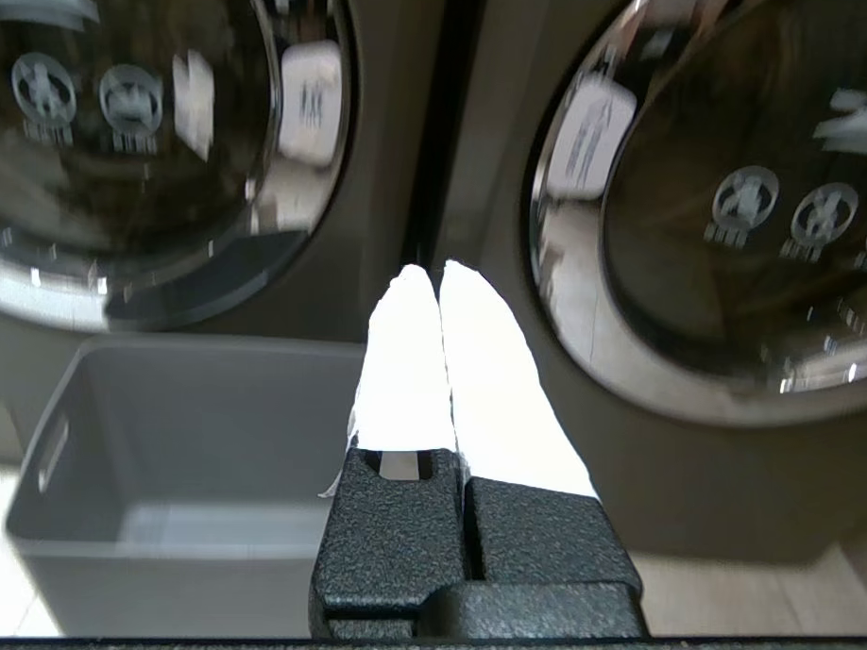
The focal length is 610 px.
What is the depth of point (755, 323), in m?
0.64
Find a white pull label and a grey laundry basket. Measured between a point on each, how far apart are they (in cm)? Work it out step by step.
White pull label: pixel (599, 115), depth ≈ 51.6 cm
Grey laundry basket: pixel (183, 462), depth ≈ 80.9 cm
Gap across the image ≈ 57.8 cm
Depth gap = 80.9 − 51.6 = 29.3 cm
Distance = √(gap across the image² + depth gap²) = √(57.8² + 29.3²) = 64.8 cm
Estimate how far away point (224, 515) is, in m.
0.86
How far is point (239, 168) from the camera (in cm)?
58.6
